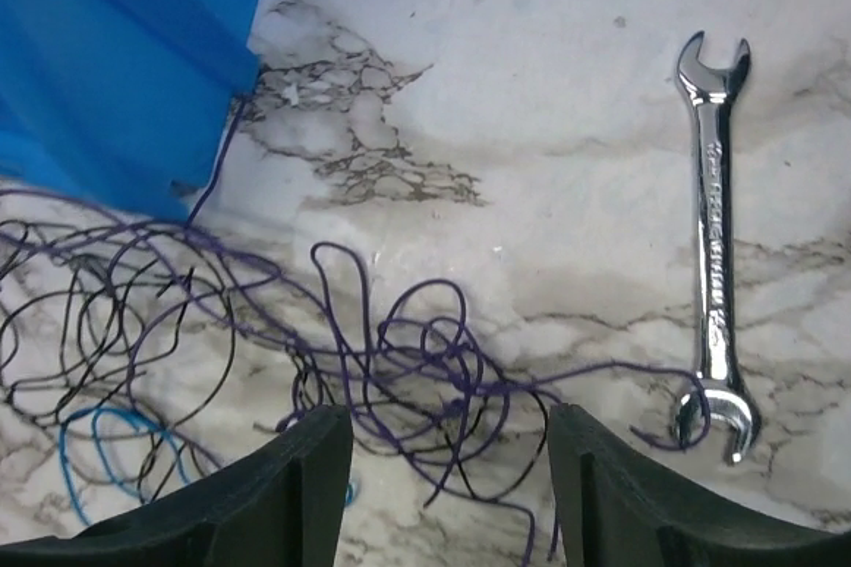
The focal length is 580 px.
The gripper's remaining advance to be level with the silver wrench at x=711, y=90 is 11cm.
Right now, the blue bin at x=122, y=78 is 15cm from the gripper tips.
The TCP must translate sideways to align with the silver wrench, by 9cm to the right.
